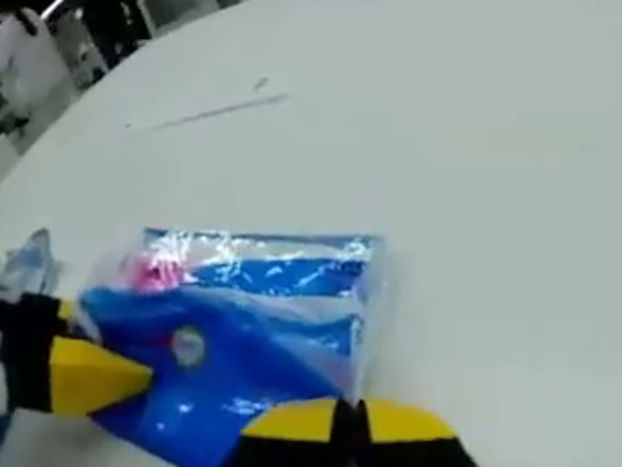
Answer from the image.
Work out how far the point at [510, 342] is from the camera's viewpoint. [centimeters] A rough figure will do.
12 centimeters

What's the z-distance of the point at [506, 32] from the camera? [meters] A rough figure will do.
0.27 meters

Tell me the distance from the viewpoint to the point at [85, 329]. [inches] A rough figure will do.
6 inches

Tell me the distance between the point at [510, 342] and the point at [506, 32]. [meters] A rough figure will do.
0.28 meters

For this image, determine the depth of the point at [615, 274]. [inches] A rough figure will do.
4 inches

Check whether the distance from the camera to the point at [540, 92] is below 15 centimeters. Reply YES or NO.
NO

